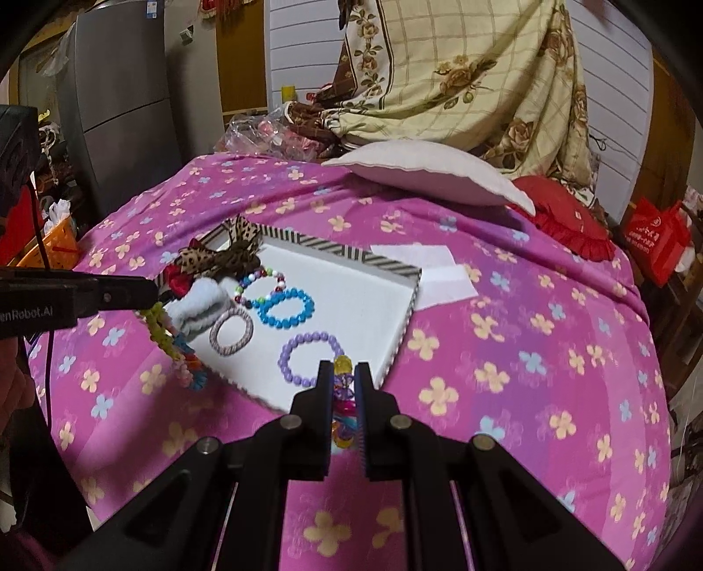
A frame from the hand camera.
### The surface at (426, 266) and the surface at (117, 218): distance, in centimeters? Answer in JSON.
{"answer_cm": 82.3}

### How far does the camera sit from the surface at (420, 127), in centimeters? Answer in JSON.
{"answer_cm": 71.8}

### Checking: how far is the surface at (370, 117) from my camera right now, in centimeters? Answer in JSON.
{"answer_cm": 76.6}

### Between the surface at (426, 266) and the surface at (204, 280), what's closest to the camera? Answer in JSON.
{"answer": "surface at (204, 280)"}

